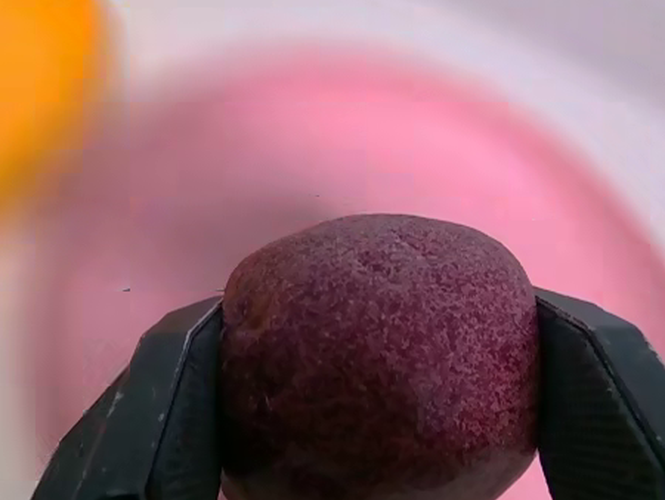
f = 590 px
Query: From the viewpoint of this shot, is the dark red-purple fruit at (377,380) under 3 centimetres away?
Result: No
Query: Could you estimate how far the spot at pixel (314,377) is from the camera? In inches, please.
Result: About 2.9 inches
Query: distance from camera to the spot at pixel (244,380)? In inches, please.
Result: About 3.1 inches
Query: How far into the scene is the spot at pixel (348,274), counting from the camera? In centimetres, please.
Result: About 8.0 centimetres
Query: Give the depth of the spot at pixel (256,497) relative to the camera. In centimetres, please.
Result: About 8.0 centimetres
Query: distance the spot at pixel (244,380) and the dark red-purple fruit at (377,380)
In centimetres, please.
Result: About 1.8 centimetres
